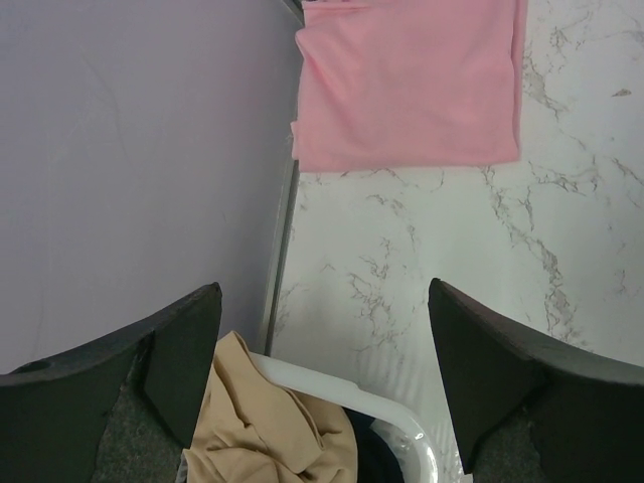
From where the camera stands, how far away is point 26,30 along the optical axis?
0.815 ft

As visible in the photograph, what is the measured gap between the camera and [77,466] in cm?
6.8

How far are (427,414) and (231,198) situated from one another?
0.286 meters

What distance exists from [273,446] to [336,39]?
385 millimetres

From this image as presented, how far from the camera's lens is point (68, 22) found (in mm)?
268

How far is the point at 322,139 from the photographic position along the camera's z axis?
39.8cm

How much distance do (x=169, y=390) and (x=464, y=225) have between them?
30.1 centimetres

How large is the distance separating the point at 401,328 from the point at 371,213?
114 mm

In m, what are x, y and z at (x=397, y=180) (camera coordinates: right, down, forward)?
(0.068, -0.061, 0.384)

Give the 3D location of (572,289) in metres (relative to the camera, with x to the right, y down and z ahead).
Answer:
(0.190, 0.036, 0.304)

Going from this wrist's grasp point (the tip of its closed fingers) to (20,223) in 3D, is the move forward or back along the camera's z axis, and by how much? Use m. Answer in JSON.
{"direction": "forward", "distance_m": 0.108}

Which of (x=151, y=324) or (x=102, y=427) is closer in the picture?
(x=102, y=427)

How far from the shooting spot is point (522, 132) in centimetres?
33.7

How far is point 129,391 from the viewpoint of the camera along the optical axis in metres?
0.081

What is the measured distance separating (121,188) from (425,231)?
10.37 inches

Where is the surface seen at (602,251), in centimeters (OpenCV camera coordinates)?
(21.0, 0.6, 29.8)

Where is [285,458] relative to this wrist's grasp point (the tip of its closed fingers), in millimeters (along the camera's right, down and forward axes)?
(-32, 152, 160)

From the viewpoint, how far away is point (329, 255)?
40.8 cm

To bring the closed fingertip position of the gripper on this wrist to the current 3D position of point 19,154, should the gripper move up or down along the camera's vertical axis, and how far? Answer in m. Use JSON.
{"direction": "up", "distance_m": 0.076}

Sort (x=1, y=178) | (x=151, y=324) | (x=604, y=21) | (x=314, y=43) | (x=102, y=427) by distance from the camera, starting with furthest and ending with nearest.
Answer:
(x=314, y=43) → (x=604, y=21) → (x=1, y=178) → (x=151, y=324) → (x=102, y=427)

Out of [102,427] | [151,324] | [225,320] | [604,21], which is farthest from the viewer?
[225,320]

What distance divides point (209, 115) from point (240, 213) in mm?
109

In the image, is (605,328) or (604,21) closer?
(605,328)

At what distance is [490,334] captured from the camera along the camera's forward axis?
0.094m

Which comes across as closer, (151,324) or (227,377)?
(151,324)

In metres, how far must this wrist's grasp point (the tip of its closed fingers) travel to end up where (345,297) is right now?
0.247

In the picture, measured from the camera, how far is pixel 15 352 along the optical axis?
0.264 meters
